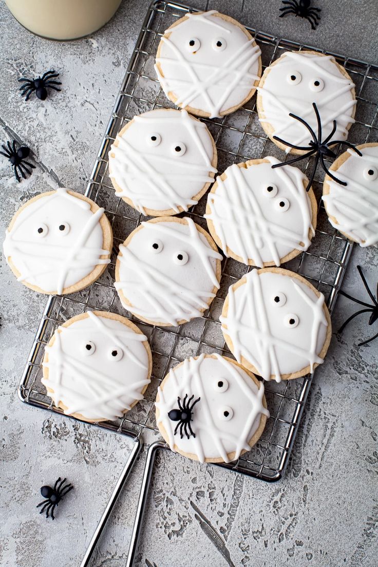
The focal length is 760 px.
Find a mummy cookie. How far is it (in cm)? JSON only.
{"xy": [211, 409], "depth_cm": 47.1}
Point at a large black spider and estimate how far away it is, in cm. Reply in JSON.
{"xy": [316, 148], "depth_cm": 46.4}
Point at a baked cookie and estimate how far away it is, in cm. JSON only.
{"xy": [277, 324], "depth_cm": 47.1}
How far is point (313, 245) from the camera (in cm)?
49.3
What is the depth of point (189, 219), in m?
0.483
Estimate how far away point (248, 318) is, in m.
0.473
